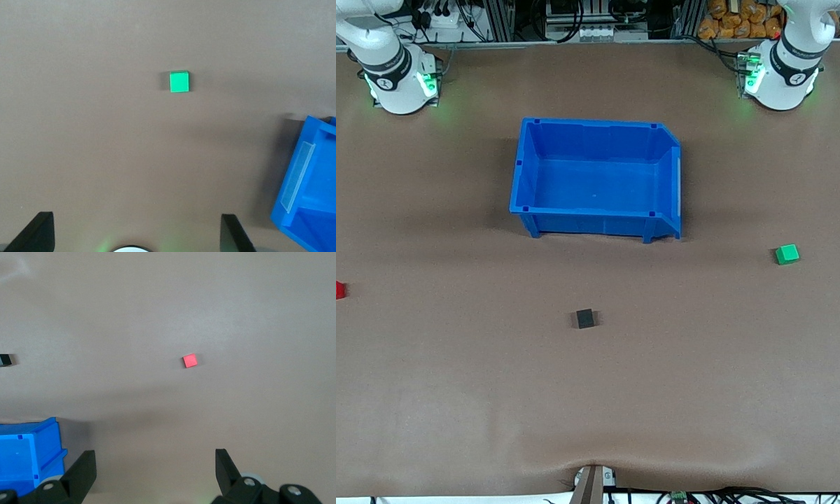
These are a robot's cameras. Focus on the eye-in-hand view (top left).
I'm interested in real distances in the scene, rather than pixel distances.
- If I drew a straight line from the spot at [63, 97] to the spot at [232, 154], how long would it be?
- 0.377m
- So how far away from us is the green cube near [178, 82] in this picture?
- 0.533m
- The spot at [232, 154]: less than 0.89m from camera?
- Yes
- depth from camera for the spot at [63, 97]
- 0.575m
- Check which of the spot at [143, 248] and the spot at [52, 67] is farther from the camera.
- The spot at [143, 248]
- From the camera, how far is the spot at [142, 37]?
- 0.538m
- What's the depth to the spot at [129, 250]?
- 0.684m
